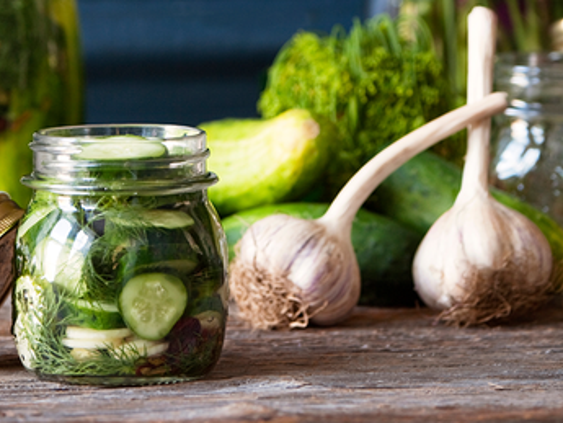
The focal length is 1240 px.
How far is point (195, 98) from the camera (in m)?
0.930
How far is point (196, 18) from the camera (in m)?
0.908
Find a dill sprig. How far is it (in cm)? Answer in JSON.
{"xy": [361, 89], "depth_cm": 68.9}
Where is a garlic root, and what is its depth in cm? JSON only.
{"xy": [478, 226], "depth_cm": 56.3}
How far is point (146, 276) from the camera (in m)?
0.467
